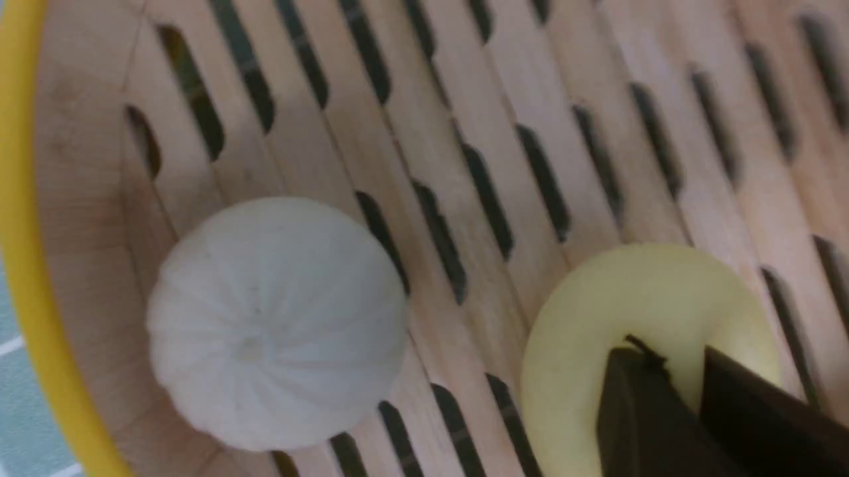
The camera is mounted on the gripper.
Determine the physical width of the cream-white bun @ x=275, y=324.

~2.0 inches

What is the direct line distance between the cream-white bun @ x=275, y=324 and the pale yellow bun @ x=584, y=324?

~2.2 inches

